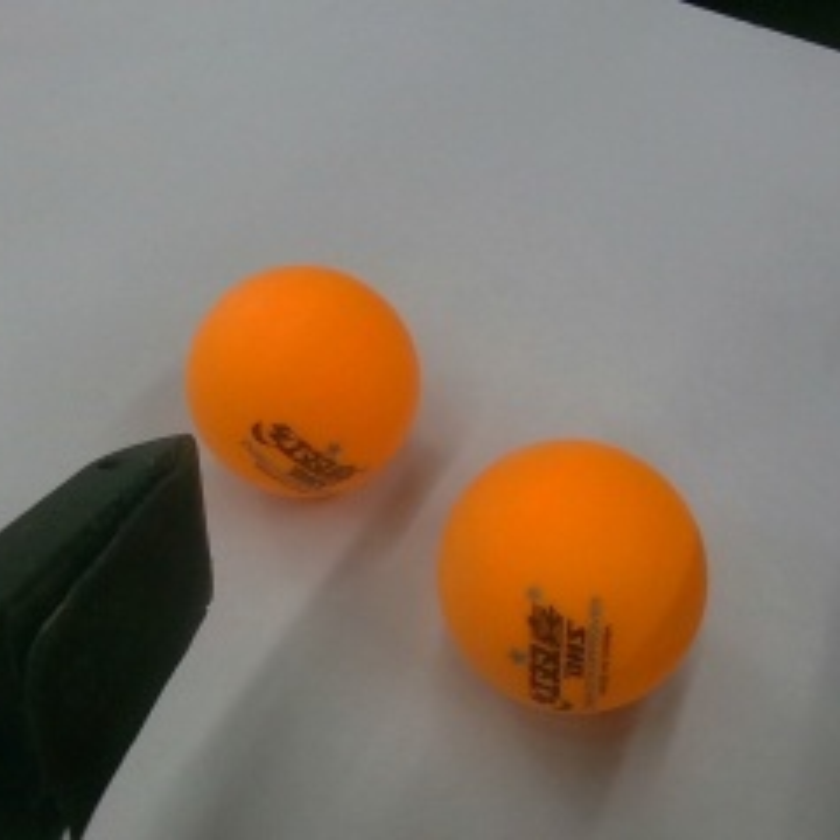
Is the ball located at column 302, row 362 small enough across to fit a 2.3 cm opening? no
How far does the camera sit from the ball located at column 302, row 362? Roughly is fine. The depth of the ball located at column 302, row 362 is 5 in.
